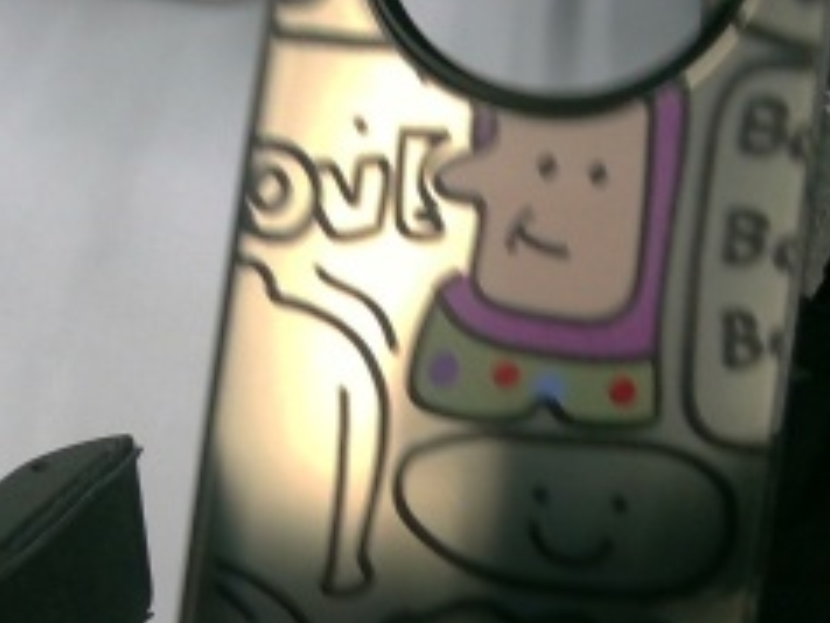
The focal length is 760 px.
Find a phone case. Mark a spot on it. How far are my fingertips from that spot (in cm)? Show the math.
Where the fingertips would meet: at (492, 467), depth ≈ 11.4 cm
Phone case: at (513, 295), depth ≈ 10.3 cm
Ahead = object depth − fingertip depth = 10.3 − 11.4 = -1.1 cm
Right of the fingertips ≈ 0.2 cm
Down from the fingertips ≈ -2.4 cm
Total distance = √(ahead² + right² + down²) = √((-1.1)² + 0.2² + (-2.4)²) = 2.6 cm
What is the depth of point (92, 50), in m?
0.246
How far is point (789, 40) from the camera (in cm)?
10.2
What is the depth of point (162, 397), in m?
0.200
